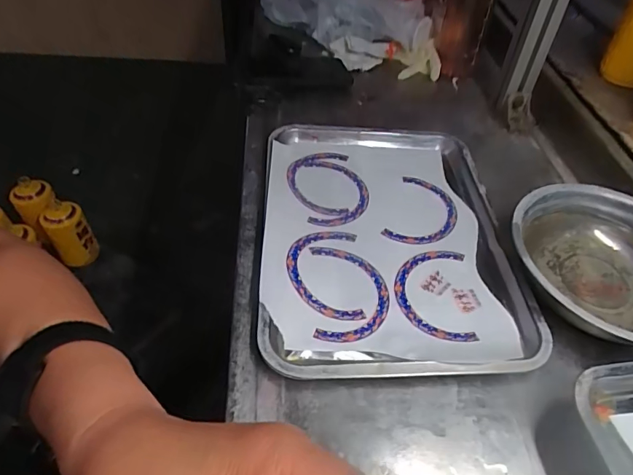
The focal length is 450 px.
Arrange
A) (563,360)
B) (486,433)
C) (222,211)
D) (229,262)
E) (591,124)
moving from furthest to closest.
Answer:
1. (222,211)
2. (229,262)
3. (591,124)
4. (563,360)
5. (486,433)

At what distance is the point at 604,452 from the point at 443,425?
0.367 ft

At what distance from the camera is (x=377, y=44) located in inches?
28.96

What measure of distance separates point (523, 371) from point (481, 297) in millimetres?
87

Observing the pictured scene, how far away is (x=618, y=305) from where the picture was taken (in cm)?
42.5

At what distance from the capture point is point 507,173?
0.596 m

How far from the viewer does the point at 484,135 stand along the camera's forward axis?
2.149ft

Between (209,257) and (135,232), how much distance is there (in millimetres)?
359

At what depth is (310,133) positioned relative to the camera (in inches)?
22.59

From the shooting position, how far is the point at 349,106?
0.665 meters

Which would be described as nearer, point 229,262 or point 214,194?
point 229,262

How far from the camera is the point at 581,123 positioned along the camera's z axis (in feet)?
1.945

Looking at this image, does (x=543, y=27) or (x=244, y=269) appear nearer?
(x=244, y=269)

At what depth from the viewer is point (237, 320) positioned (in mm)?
398

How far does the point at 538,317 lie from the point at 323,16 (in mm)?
577

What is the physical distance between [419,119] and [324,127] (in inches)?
6.82

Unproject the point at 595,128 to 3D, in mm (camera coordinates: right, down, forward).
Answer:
(370, -144, 573)

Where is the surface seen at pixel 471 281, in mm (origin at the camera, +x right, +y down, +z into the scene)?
(158, 45, 448)

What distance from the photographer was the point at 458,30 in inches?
30.20

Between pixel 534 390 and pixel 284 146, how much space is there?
383 mm

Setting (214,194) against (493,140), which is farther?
(214,194)

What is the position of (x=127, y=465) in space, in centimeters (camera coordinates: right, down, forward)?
(-6.9, 8.3, 17.1)

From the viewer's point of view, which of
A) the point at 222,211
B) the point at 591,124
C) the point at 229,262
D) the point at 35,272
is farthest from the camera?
the point at 222,211
